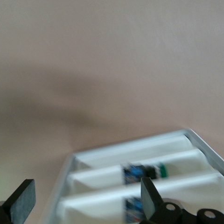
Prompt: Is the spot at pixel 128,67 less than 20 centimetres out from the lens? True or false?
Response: false

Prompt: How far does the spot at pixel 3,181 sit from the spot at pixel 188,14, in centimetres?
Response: 59.5

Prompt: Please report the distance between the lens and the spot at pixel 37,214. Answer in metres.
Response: 0.517

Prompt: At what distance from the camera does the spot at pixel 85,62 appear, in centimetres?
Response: 37.1

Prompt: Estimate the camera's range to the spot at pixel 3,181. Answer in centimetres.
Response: 47.9

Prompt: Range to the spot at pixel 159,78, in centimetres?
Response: 37.8

